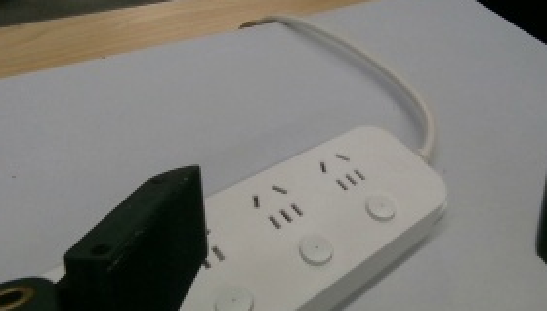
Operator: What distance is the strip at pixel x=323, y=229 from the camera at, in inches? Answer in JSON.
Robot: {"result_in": 7.6}
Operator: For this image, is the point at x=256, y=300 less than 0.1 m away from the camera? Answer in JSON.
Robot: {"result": false}
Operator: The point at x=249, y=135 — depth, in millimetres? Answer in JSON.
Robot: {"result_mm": 276}
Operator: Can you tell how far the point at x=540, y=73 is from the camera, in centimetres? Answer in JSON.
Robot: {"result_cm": 37.0}
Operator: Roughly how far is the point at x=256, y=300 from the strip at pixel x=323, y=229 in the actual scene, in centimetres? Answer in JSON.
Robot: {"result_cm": 4.5}
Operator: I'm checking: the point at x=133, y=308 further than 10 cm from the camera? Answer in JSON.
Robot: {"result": false}
